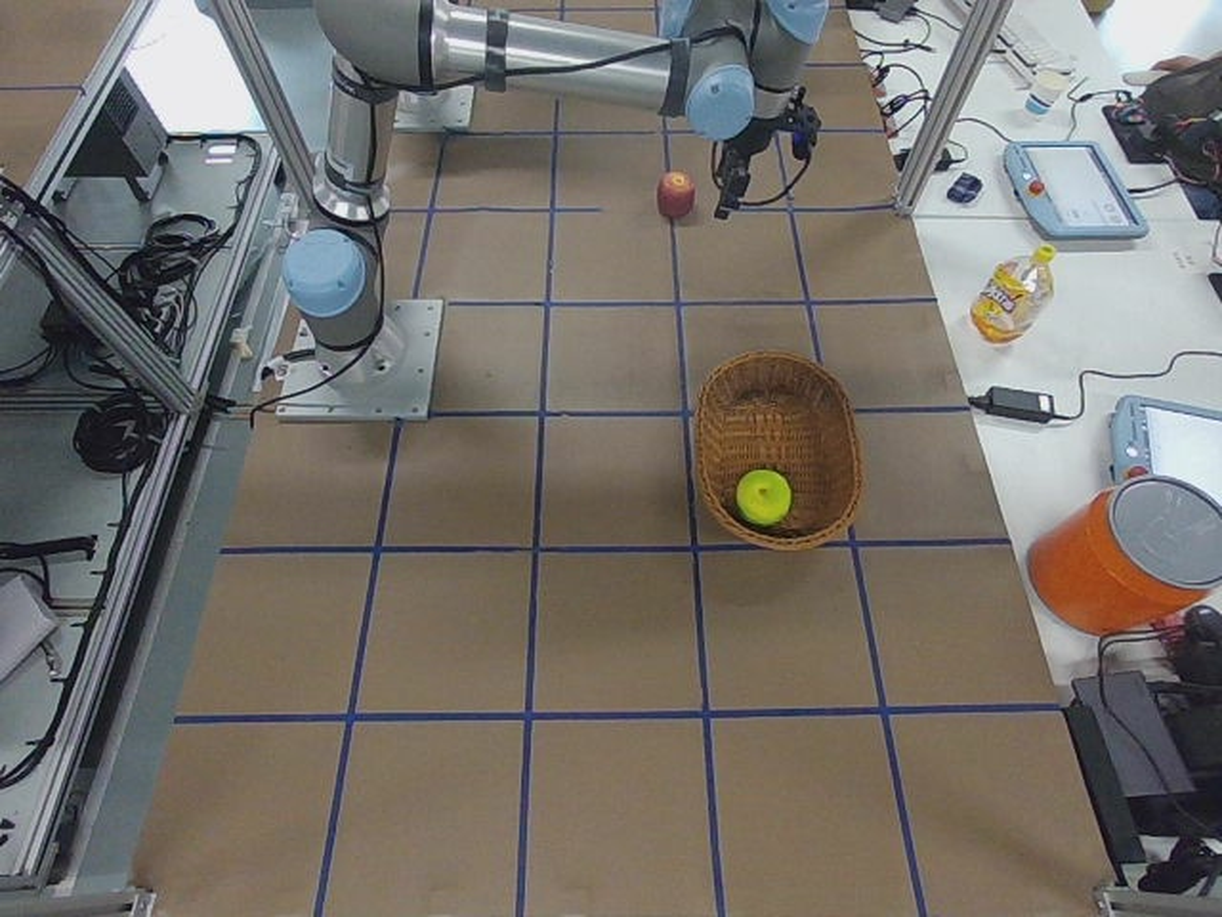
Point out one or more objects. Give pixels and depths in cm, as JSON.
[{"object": "green apple", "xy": [764, 497], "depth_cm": 101.0}, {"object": "paper cup", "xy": [1051, 83], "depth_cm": 163.2}, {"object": "orange cylindrical container", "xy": [1131, 553], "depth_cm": 92.0}, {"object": "aluminium frame post", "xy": [980, 41], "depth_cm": 110.2}, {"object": "dark blue checkered pouch", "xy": [965, 188], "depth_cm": 152.0}, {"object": "orange juice bottle", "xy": [1016, 287], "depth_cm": 126.4}]
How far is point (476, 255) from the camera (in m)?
1.357
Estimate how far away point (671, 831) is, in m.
0.878
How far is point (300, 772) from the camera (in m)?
0.915
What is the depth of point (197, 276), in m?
2.189
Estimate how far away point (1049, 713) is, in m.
0.938
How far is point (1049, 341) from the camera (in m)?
1.348
